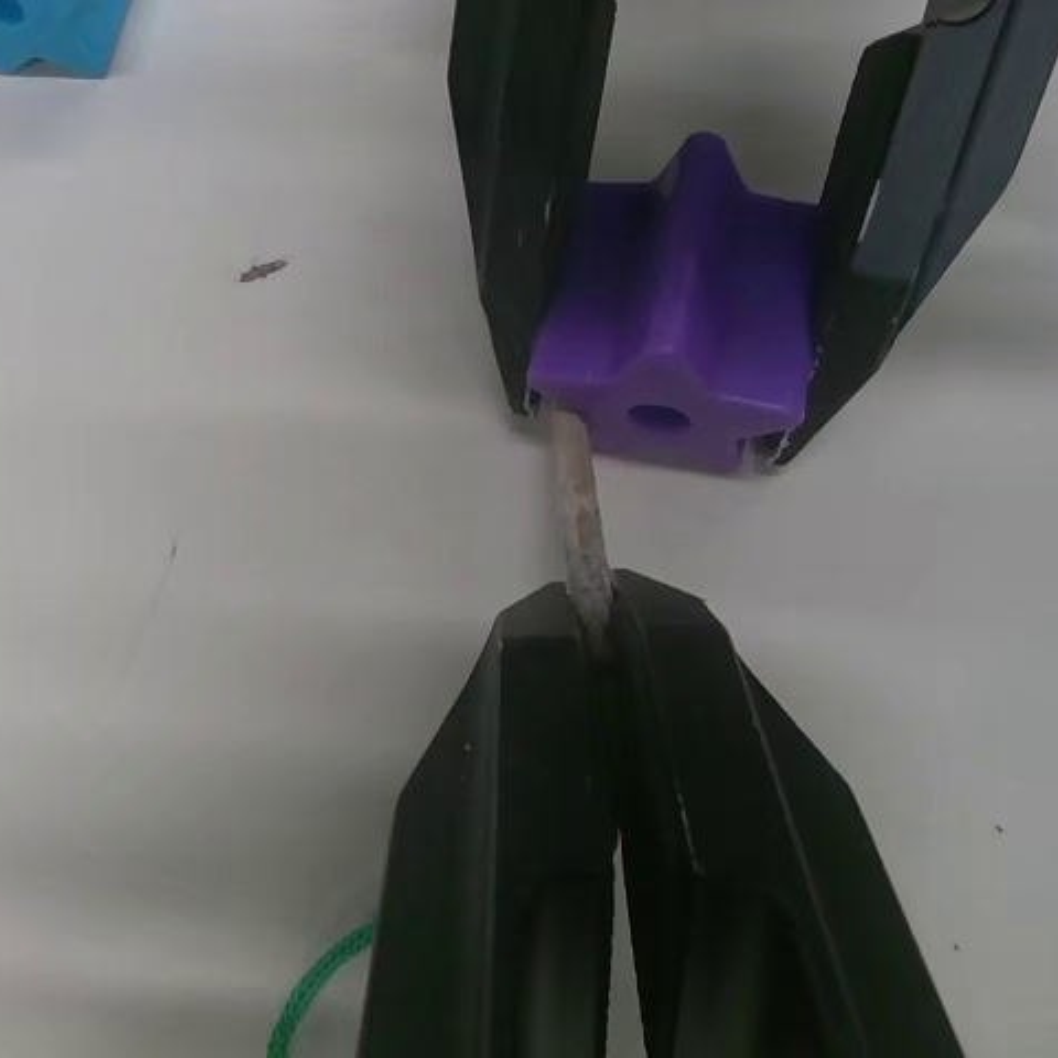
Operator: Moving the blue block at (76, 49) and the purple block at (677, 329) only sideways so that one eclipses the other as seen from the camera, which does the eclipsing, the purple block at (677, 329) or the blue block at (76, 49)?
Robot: The purple block.
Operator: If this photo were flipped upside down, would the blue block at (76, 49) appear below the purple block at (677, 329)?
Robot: Yes.
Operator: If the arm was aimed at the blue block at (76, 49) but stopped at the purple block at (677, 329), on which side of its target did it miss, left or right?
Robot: Right.
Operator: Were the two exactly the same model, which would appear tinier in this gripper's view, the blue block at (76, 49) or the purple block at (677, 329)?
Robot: The blue block.
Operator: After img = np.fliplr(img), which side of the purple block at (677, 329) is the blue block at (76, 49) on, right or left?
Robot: Right.
